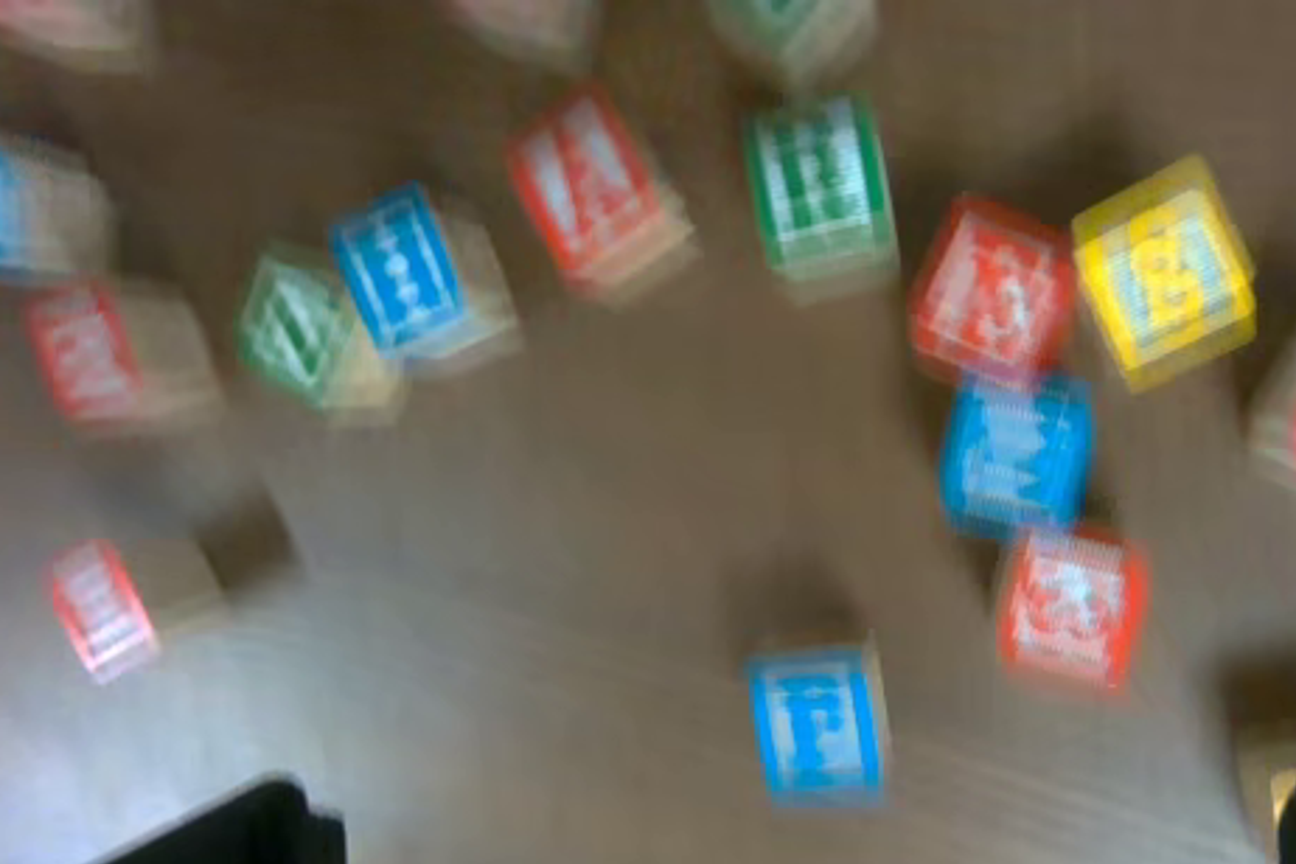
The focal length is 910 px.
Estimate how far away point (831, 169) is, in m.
0.215
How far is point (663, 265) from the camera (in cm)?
25.8
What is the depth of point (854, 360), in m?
0.250
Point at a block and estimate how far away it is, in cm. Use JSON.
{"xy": [1159, 251], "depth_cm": 20.1}
